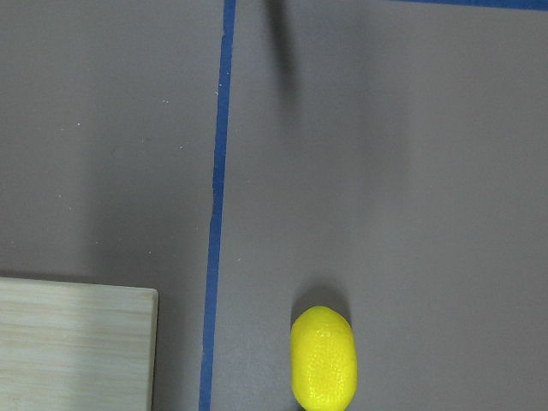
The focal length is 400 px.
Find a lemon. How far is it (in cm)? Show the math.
Position in the image: (324, 361)
Opposite edges: (291, 358), (356, 358)
Span in pixels = 356 − 291 = 65 px
Real span ≈ 5.1 cm
Depth = focal length × real span ÷ span in pixels = 400 × 5.1 ÷ 65 = 31.4 cm
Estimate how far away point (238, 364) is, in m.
0.345
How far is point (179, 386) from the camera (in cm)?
34.5
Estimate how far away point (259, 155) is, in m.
0.348
